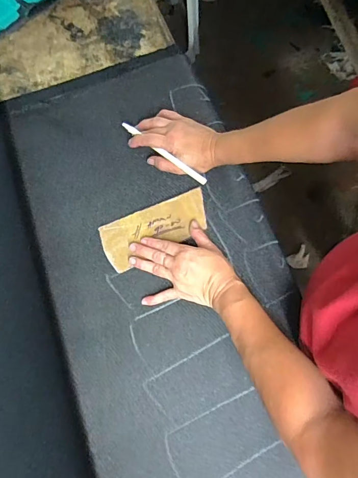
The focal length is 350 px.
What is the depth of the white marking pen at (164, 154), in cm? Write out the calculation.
Edge pixels: (121, 123), (205, 183)
Real size across the line of sight: about 15.4 cm
Apparent size = sqrt((205 - 121)^2 + (183 - 123)^2) = 103 px
Distance from the camera = focal length * real size / apparent size = 350 * 15.4 / 103 = 52.3 cm
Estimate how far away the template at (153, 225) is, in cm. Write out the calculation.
Edge pixels: (103, 252), (204, 210)
Real size across the line of sight: about 16.2 cm
Apparent size = sqrt((204 - 103)^2 + (252 - 210)^2) = 109 px
Distance from the camera = focal length * real size / apparent size = 350 * 16.2 / 109 = 52.0 cm
